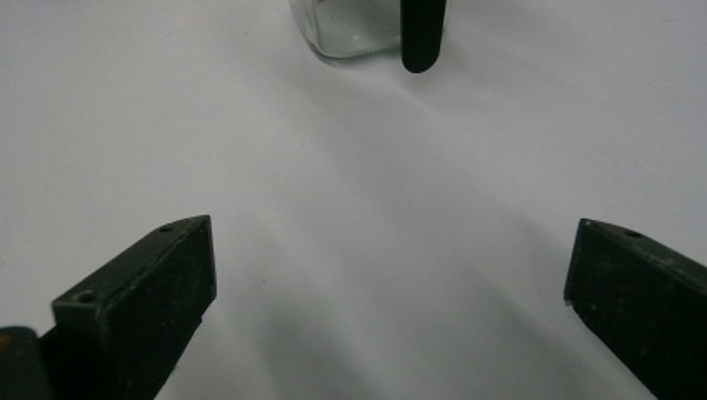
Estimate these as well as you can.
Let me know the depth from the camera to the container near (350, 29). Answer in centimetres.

Close to 19.6 centimetres.

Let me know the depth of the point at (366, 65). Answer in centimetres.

Close to 17.9 centimetres.

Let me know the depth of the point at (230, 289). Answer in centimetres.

Close to 12.2 centimetres.

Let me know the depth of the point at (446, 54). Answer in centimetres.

Close to 18.1 centimetres.

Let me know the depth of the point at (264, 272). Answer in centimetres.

Close to 12.4 centimetres.

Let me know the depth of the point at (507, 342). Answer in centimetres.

Close to 10.8 centimetres.

